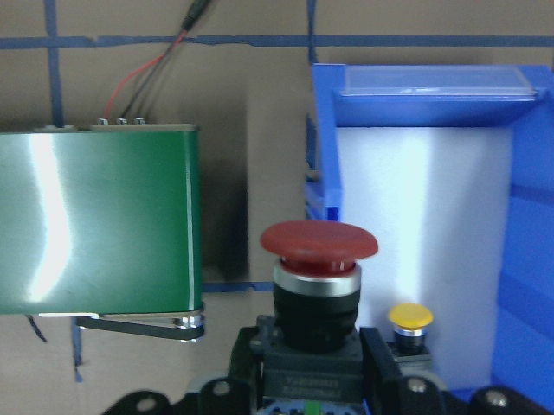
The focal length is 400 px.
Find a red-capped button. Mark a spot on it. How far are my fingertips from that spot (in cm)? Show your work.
Where the fingertips would meet: at (308, 352), depth ≈ 16.0 cm
Red-capped button: at (324, 248), depth ≈ 13.3 cm
Forward = object depth − fingertip depth = 13.3 − 16.0 = -2.7 cm
Right of the fingertips ≈ 0.3 cm
Down from the fingertips ≈ -4.4 cm
Straight-line distance = √(forward² + right² + down²) = √((-2.7)² + 0.3² + (-4.4)²) = 5.2 cm
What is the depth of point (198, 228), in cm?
33.6
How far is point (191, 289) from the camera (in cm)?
33.8
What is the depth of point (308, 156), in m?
0.392
